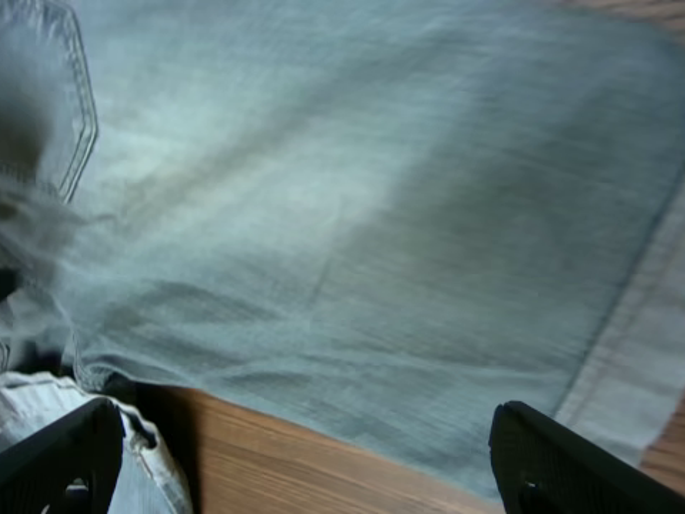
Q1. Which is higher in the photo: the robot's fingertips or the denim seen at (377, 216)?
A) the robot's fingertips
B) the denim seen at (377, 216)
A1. B

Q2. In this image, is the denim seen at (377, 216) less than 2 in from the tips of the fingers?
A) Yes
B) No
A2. B

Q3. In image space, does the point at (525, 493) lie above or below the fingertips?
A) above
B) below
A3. B

